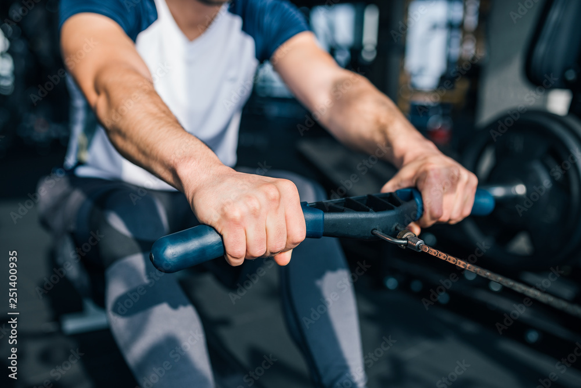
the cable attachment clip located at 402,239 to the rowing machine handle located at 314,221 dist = 112 millimeters.
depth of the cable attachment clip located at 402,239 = 687 millimeters.
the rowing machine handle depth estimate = 653 millimeters.
